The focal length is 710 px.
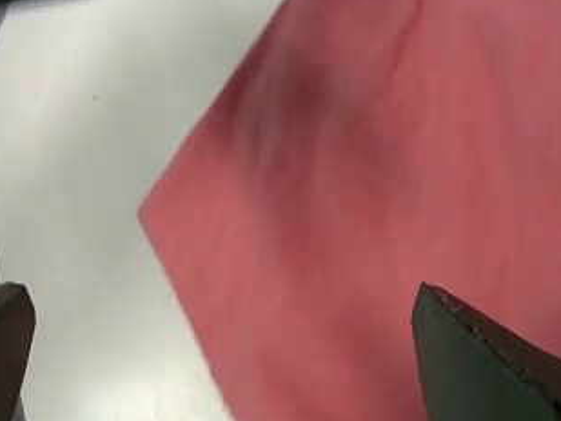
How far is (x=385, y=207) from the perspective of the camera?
0.29 meters

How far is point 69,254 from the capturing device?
0.54 meters

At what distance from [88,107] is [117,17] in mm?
74

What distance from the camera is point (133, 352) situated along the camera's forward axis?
451 mm

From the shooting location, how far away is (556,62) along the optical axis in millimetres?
241

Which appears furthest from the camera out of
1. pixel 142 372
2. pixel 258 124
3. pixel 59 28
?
pixel 59 28

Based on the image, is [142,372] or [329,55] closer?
[329,55]

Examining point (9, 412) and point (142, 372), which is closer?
point (9, 412)

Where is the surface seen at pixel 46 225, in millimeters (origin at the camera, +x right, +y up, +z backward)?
(-194, -13, -580)

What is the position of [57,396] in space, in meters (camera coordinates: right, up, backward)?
(-0.166, -0.138, -0.518)

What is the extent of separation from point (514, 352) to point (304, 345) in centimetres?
20.0

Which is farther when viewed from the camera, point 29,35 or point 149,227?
point 29,35

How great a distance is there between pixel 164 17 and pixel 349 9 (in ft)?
0.69

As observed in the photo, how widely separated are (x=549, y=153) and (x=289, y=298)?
0.13m

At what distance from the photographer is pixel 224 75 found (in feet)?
1.40

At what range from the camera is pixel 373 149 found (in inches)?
11.90

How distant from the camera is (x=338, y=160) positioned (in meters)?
0.31

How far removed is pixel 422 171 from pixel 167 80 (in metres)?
0.24

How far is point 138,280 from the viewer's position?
461mm

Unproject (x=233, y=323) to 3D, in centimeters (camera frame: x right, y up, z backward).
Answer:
(-2.3, -5.3, -33.5)

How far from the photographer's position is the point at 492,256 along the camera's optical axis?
0.25 meters

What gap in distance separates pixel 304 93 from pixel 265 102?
0.02m

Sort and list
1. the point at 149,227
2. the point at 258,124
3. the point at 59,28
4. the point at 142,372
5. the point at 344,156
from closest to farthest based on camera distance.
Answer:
the point at 344,156
the point at 258,124
the point at 149,227
the point at 142,372
the point at 59,28
